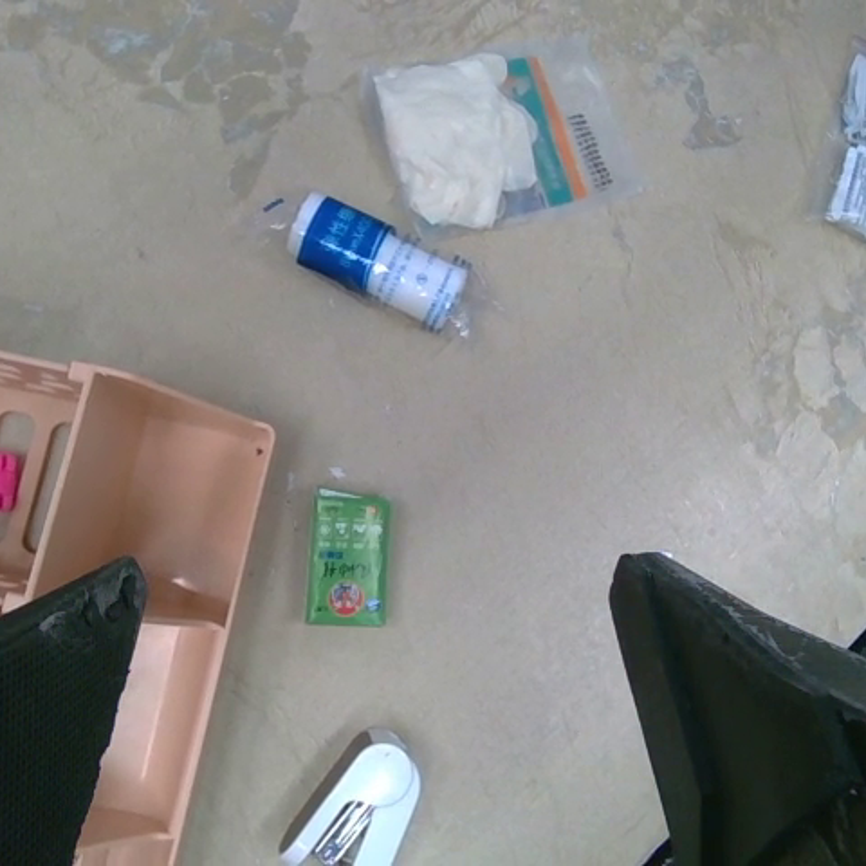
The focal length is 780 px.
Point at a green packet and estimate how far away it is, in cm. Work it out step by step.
Pixel: (350, 527)
Edge pixels: (345, 625), (353, 495)
Size in pixels = sqrt((353 - 345)^2 + (625 - 495)^2) = 130 px
Actual size: about 5.6 cm
Distance = focal length * actual size / size in pixels = 780 * 5.6 / 130 = 33.6 cm
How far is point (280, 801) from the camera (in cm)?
33.8
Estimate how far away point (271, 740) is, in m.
0.341
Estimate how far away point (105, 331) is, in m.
0.353
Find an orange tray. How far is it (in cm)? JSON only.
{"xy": [143, 460], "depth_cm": 34.3}
